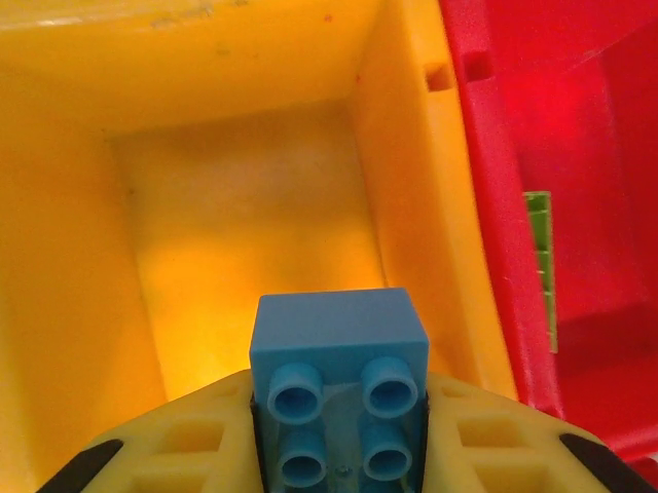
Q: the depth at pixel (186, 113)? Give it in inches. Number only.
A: 5.7
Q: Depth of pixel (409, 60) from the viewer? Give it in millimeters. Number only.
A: 94
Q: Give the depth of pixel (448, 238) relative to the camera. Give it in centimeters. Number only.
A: 9.6
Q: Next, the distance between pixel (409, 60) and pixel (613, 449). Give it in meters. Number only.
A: 0.146
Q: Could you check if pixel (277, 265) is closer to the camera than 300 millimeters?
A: Yes.
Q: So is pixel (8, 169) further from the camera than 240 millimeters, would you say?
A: No.
